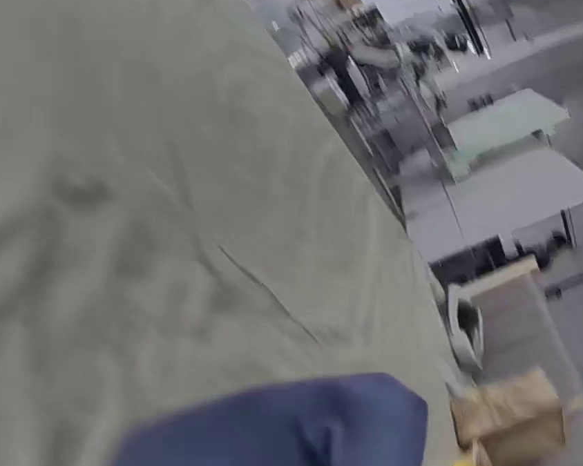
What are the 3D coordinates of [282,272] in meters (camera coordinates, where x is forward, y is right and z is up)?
(0.465, -0.010, -0.046)

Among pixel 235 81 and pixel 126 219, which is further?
pixel 235 81

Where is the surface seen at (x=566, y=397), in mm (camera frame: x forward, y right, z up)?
(861, 786, -451)

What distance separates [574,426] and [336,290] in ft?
2.798

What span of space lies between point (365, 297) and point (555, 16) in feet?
25.755

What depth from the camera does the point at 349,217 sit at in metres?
0.809

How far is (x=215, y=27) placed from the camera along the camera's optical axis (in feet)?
2.100

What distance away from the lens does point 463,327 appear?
3.829ft

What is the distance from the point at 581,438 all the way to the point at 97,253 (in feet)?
3.810

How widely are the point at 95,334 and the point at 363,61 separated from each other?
172.99 inches

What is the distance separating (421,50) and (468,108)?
6.957 ft

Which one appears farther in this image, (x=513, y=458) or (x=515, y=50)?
(x=515, y=50)

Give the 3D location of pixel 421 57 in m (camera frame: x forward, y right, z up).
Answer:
(4.062, 1.321, 2.041)

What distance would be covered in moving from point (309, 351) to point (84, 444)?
28.8 cm

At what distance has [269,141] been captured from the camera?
2.025 feet

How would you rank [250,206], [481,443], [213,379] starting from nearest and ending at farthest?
[213,379] → [250,206] → [481,443]

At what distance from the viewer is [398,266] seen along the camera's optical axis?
3.275 ft

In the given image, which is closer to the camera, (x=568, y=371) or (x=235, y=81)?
(x=235, y=81)

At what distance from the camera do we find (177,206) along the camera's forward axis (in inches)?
13.92

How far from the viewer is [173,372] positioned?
26.0 centimetres

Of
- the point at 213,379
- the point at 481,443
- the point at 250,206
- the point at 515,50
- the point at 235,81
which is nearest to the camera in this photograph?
the point at 213,379

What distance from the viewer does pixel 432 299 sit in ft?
3.922

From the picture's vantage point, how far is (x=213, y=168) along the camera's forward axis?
1.441ft
